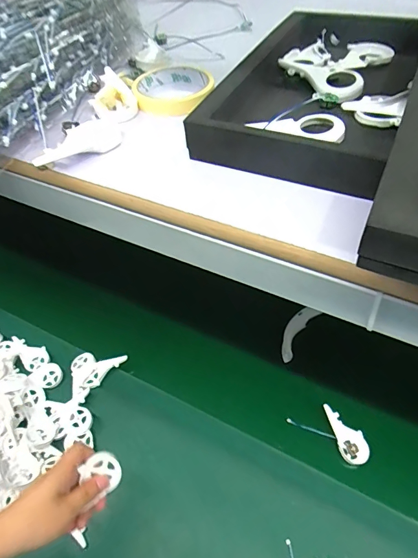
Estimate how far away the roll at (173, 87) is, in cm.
42.3
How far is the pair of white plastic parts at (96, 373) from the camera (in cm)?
69.9
